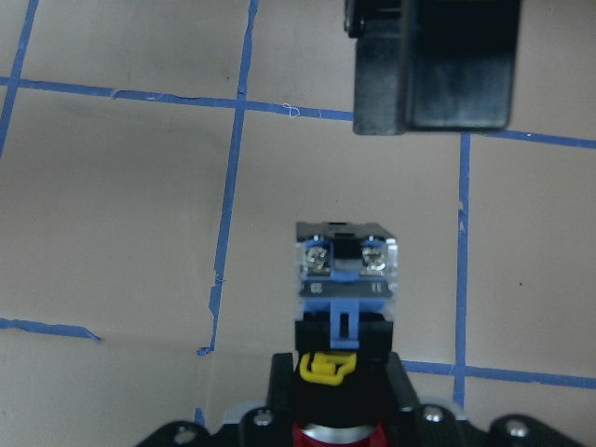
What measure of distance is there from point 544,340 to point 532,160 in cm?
18.3

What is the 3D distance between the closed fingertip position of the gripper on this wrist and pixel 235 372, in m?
0.27

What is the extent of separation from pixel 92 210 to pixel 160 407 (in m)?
0.20

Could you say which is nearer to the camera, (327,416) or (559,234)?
(327,416)

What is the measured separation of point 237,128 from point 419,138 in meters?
0.19

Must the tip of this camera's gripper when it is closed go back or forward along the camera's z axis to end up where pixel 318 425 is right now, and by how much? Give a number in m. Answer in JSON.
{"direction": "back", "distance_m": 0.035}

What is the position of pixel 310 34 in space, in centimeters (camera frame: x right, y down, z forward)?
(1.1, -20.9, 47.3)

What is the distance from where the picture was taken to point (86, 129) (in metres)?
0.44

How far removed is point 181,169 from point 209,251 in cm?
9.0

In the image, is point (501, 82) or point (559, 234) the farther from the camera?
point (559, 234)

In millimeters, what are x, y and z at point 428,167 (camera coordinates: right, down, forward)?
(133, -60, 449)

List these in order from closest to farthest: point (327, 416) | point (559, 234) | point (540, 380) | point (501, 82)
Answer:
1. point (501, 82)
2. point (327, 416)
3. point (540, 380)
4. point (559, 234)

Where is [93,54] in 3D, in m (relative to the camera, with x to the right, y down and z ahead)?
(-0.221, -0.182, 0.460)

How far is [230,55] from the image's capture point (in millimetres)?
465

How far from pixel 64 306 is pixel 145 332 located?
8.2 centimetres

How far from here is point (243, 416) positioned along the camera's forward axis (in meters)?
0.12

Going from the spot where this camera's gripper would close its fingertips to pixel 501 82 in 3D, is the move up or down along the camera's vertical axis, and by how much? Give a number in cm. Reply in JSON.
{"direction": "up", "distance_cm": 8.6}

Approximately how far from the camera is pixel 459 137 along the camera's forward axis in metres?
0.46

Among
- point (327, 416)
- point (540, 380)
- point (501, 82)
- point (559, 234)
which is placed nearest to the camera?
point (501, 82)

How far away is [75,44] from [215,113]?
0.559ft

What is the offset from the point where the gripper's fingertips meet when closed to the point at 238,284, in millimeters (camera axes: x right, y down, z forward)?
(-72, 0, 260)

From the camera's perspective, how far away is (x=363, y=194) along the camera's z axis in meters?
0.44

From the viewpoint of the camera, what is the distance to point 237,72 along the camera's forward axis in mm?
462

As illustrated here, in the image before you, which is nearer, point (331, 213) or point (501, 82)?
point (501, 82)

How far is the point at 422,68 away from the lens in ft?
0.29

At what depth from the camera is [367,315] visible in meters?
0.13

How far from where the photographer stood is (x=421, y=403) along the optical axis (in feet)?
0.40
